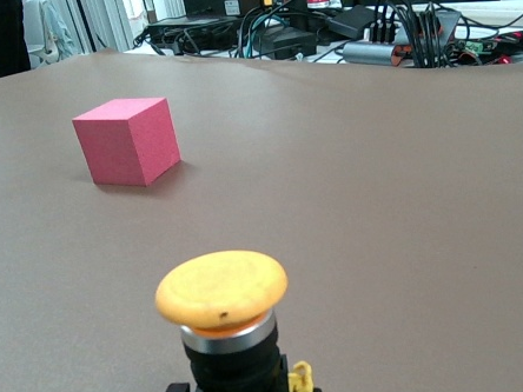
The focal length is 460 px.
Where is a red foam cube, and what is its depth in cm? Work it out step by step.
Pixel: (126, 134)
Edges: (85, 157), (173, 128)
Apparent span = sqrt((173 - 85)^2 + (157 - 128)^2) = 93 px
Real span: about 8.0 cm
Distance from the camera = focal length * real span / apparent span = 460 * 8.0 / 93 = 39.6 cm
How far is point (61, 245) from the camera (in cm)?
32.6
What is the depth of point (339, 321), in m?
0.225
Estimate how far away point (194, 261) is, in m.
0.139
